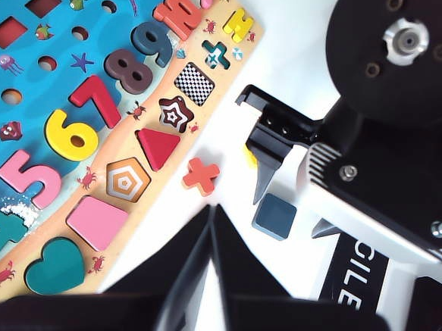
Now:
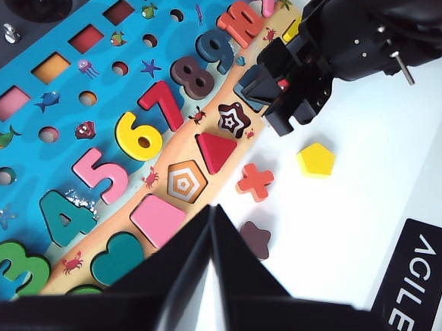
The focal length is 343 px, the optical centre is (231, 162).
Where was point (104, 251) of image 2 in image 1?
[38, 259]
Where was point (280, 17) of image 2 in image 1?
[220, 9]
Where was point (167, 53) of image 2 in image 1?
[100, 46]
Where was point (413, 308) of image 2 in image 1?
[360, 288]
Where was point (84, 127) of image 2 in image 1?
[9, 128]
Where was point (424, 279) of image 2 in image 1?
[368, 259]
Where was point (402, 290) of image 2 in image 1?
[348, 271]
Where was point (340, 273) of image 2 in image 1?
[289, 259]
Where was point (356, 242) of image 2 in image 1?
[303, 228]
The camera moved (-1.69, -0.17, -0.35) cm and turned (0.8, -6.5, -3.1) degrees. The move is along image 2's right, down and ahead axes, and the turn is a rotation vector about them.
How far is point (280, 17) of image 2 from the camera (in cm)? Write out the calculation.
Match in image 1: (220, 9)
Lens distortion: small
With the camera's turn undone = (220, 9) rotated by (-0.8, 6.5, 3.1) degrees = (267, 15)
Shift in x = 267 - 280 = -13 px
Pixels from centre = 267 - 231 = 36 px
Depth = (focal length * move right - pixels from centre * move ahead) / shift = (343 * (-1.69) - 36 * (-0.35)) / (-13) = (-579.67 - (-12.6)) / (-13) = -567.07 / (-13) = 43.6 cm
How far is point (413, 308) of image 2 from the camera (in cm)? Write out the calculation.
Match in image 1: (360, 288)
Lens distortion: small
With the camera's turn undone = (360, 288) rotated by (-0.8, 6.5, 3.1) degrees = (400, 308)
Shift in x = 400 - 413 = -13 px
Pixels from centre = 400 - 231 = 169 px
Depth = (focal length * move right - pixels from centre * move ahead) / shift = (343 * (-1.69) - 169 * (-0.35)) / (-13) = (-579.67 - (-59.15)) / (-13) = -520.52 / (-13) = 40.0 cm
